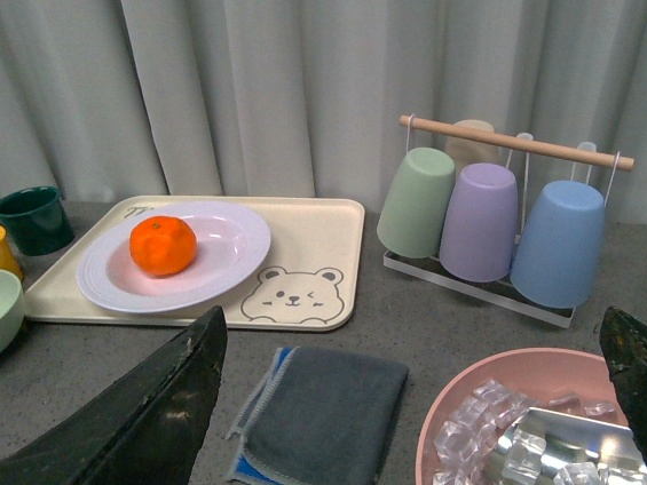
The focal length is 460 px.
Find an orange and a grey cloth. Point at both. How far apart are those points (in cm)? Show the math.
Orange: pixel (162, 241), depth ≈ 53.0 cm
Grey cloth: pixel (314, 424), depth ≈ 37.2 cm
Difference across the image ≈ 24.2 cm
Depth difference = 53.0 − 37.2 = 15.8 cm
Straight-line distance = √(difference across the image² + depth difference²) = √(24.2² + 15.8²) = 28.9 cm
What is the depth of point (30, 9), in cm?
57.4
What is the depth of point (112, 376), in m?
0.43
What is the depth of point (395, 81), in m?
0.59
